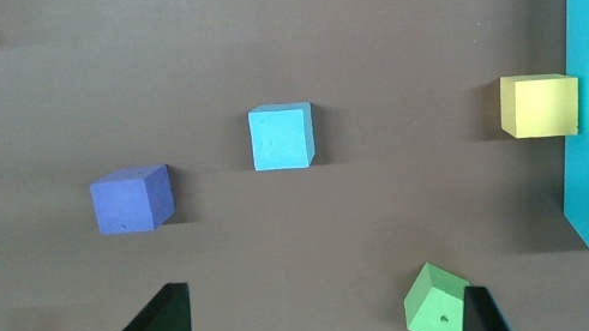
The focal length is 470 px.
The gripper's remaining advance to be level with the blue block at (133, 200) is 34 centimeters.
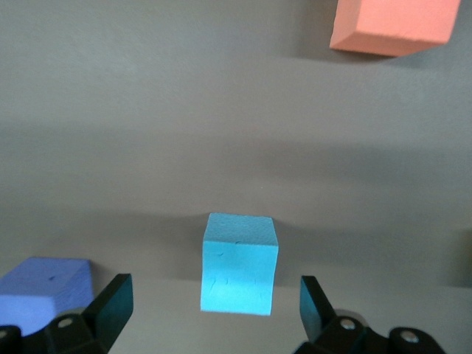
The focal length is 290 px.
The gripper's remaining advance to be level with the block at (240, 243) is 5 centimeters.
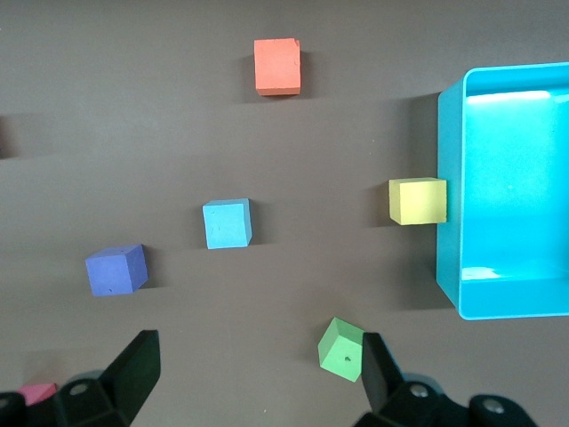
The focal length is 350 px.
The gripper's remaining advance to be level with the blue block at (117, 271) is 34 centimeters.
